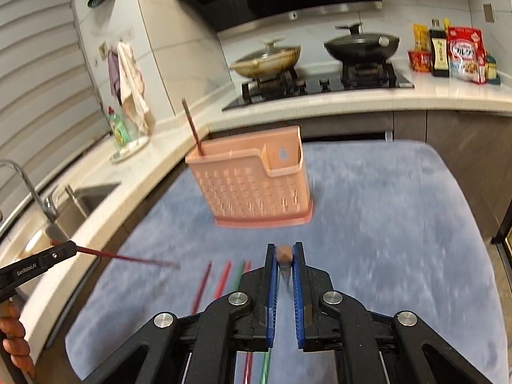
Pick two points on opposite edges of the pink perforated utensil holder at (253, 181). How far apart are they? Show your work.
Physical size: about 16.4 cm
Edge pixels: (241, 134), (256, 227)
Size in pixels = sqrt((256 - 241)^2 + (227 - 134)^2) = 94 px
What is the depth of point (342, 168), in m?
0.52
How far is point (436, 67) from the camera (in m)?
0.79
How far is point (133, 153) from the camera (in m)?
0.82
